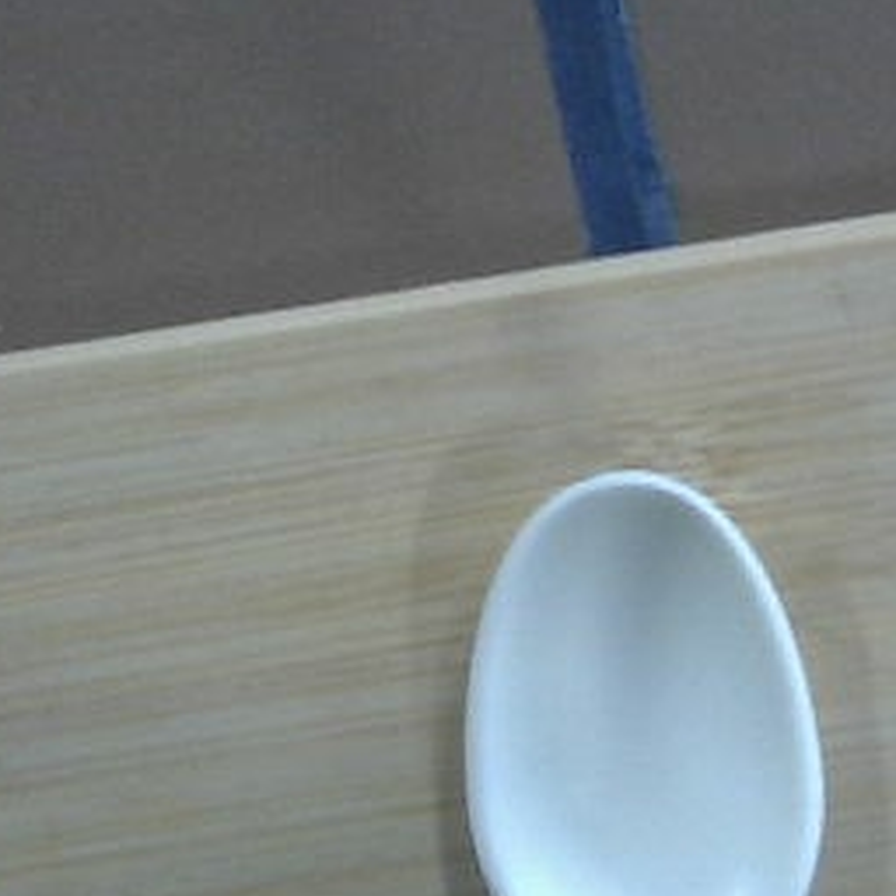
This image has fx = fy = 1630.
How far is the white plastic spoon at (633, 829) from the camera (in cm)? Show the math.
Actual span ≈ 3.3 cm
Edge pixels: (470, 829), (824, 829)
Apparent span = 824 - 470 = 354 px
Depth = focal length * actual span / apparent span = 1630 * 3.3 / 354 = 15.2 cm
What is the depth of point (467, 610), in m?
0.161
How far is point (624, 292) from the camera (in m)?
0.160
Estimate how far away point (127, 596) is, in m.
0.161
